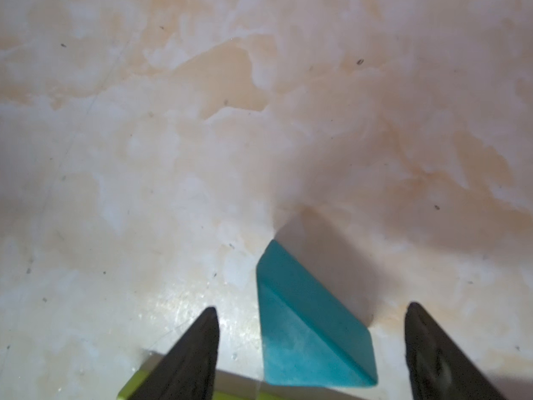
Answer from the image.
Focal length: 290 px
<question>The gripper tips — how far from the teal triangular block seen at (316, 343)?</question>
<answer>0.010 m</answer>
